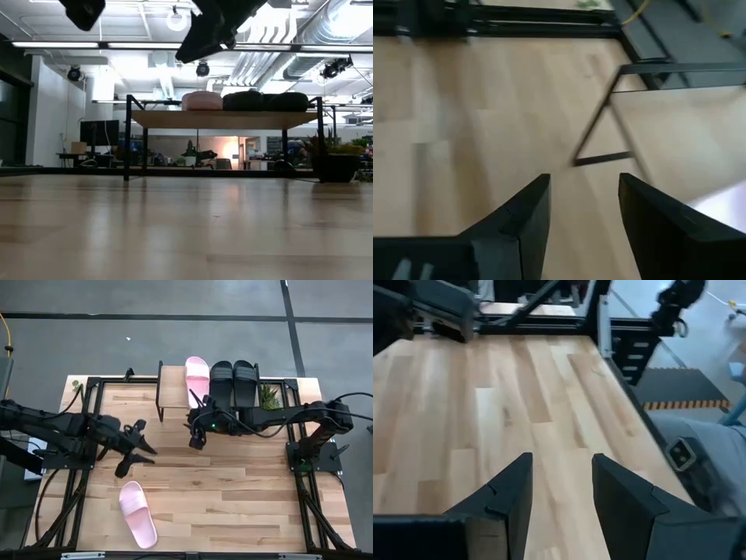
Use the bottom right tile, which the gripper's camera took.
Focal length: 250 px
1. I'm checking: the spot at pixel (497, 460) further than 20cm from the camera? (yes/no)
yes
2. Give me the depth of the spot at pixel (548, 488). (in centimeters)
37.9cm
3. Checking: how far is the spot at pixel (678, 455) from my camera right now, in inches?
17.0in
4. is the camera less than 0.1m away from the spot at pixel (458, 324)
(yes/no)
no
